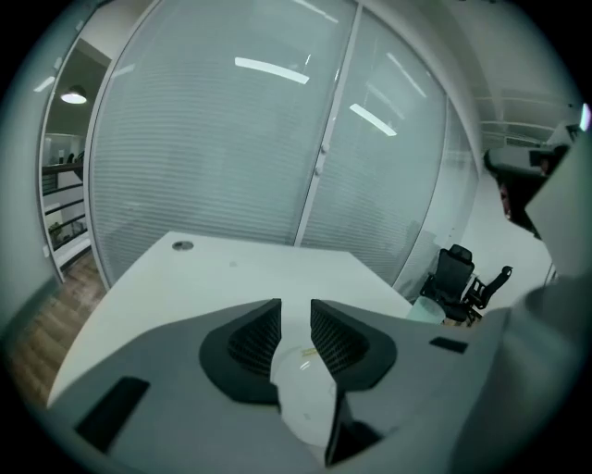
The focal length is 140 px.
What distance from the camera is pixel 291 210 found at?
633 millimetres

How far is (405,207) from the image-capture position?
0.84m

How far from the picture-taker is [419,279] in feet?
4.26

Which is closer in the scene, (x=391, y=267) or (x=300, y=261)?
(x=300, y=261)

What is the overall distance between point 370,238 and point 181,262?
0.94 metres

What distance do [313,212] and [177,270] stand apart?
57.0 centimetres

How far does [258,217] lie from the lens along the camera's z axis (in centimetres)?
60.0

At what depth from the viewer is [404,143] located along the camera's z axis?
2.159 feet

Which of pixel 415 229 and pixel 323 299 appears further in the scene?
pixel 415 229

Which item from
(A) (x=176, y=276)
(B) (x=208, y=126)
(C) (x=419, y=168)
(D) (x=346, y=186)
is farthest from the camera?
(C) (x=419, y=168)

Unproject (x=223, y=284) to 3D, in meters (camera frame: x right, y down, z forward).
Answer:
(-0.176, 0.117, 0.303)

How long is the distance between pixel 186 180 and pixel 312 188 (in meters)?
0.54

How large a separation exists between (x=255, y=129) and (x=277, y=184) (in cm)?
24.7

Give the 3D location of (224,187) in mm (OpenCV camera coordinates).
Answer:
(-294, -198, 514)

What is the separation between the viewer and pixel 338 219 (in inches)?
28.05

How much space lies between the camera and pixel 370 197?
72.3 cm

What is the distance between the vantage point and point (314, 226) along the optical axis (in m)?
0.69
